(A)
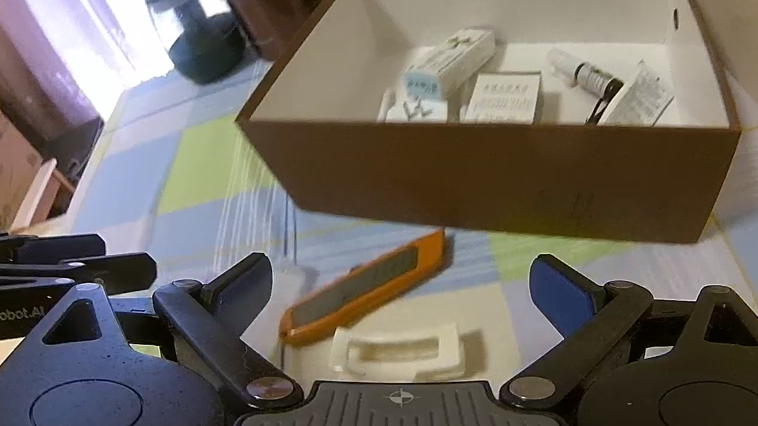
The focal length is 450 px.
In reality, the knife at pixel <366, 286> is 3.5 cm wide.
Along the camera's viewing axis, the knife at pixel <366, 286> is 31.2 cm out.
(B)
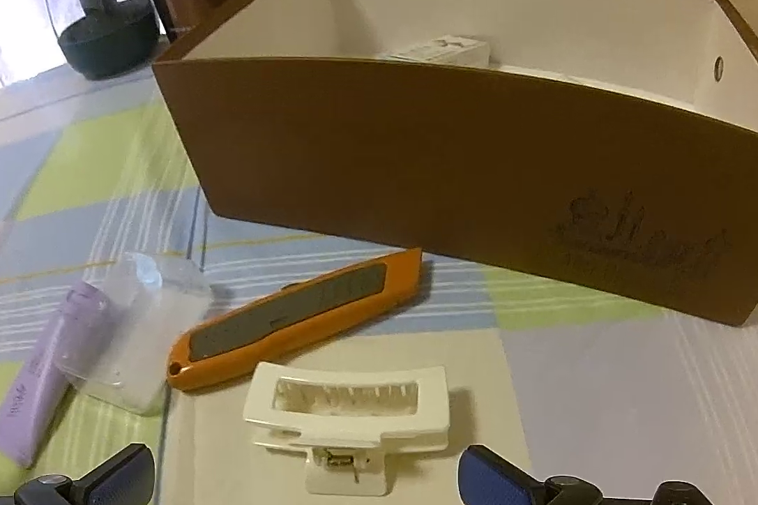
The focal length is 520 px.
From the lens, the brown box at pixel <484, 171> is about 22.2 cm away.
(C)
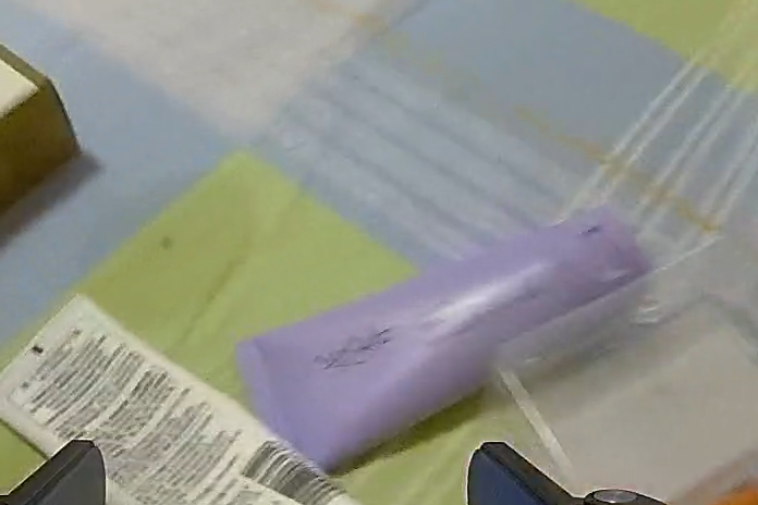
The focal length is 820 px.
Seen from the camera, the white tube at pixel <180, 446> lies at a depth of 18.8 cm.
